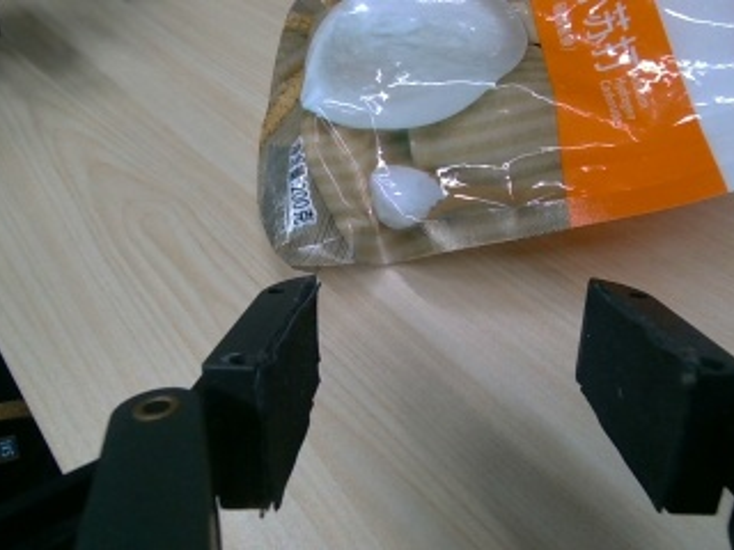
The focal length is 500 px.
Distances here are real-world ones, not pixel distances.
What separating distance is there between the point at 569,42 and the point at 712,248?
8.1 cm

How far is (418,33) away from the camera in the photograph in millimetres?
175

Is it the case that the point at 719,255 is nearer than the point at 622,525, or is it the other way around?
the point at 622,525

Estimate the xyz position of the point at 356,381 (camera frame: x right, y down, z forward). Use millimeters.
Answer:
(-3, 32, 149)

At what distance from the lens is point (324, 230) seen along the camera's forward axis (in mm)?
161

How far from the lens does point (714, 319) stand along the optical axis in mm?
128

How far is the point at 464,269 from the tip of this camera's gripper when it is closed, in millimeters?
49

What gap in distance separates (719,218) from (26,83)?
348 mm

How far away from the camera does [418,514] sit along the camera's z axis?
0.126 metres

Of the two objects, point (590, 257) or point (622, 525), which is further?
point (590, 257)

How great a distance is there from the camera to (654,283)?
0.453 feet

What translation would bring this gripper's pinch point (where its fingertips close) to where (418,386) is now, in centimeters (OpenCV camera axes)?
(-0.1, 2.6, 3.1)

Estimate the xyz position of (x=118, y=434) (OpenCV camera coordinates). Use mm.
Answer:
(-30, 19, 62)

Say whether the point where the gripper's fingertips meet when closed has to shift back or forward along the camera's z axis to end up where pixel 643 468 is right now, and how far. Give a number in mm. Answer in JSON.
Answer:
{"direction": "back", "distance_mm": 36}

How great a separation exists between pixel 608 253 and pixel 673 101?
0.046 metres

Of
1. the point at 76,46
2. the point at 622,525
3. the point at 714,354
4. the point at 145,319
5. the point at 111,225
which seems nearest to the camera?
the point at 714,354

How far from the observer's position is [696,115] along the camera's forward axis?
0.129 meters

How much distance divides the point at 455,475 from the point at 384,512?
21 mm

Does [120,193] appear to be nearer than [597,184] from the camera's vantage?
No

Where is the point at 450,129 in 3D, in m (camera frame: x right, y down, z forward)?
(0.026, -0.046, 0.155)

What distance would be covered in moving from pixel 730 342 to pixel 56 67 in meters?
0.350

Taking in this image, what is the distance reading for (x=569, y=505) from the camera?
0.385 ft

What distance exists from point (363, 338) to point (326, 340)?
1.2 centimetres

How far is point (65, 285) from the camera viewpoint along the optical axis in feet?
0.667

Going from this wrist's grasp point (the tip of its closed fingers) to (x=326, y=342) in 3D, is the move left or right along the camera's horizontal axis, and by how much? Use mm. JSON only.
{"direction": "left", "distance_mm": 29}

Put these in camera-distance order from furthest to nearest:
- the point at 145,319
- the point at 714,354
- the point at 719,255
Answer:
1. the point at 145,319
2. the point at 719,255
3. the point at 714,354

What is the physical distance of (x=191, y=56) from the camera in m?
0.265
